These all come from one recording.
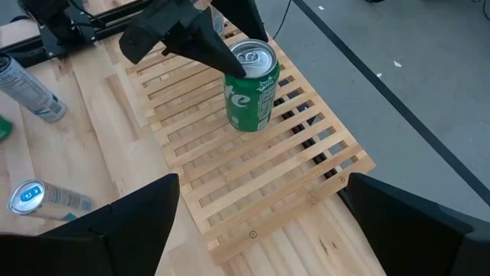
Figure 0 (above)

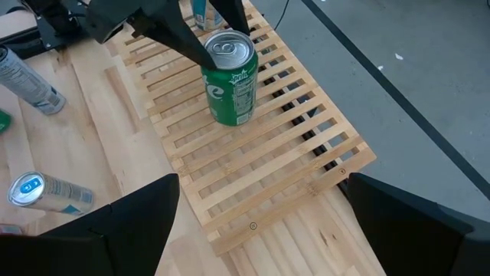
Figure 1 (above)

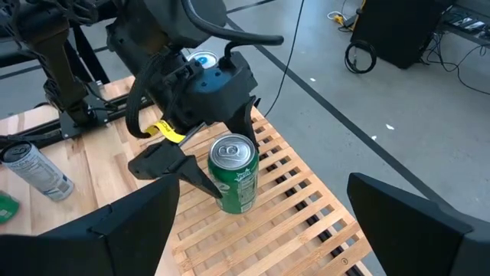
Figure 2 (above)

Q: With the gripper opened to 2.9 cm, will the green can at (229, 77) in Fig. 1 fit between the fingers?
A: no
